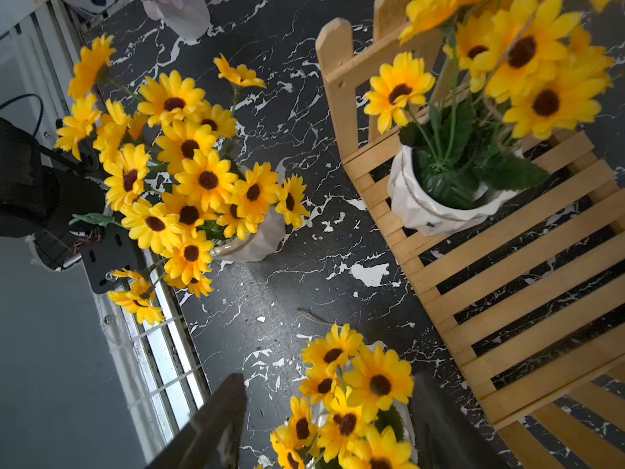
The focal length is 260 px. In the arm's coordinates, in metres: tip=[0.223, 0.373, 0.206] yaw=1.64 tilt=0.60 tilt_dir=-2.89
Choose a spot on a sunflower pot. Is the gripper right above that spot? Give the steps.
Sunflower pot: pixel (424, 215)
Where the gripper would land: (341, 348)
Error right in the image ≈ 0.060 m
Error up in the image ≈ 0.081 m
Image right, in the arm's axes = (cos(yaw), sin(yaw)) = (cos(1.64), sin(1.64)) = (-0.069, 0.998)
Image up, in the arm's axes = (-sin(yaw), cos(yaw)) = (-0.998, -0.069)
Move = error right × image right + error up × image up = 0.060 × (-0.069, 0.998) + 0.081 × (-0.998, -0.069) = (-0.085, 0.054) m
Target = tip + move = (0.223, 0.373) + (-0.085, 0.054) = (0.138, 0.427) m
Length of the move = √((-0.085)² + 0.054²) = 0.101 m
Lined up (within 0.02 m)? 0.101 ≥ 0.02, so no
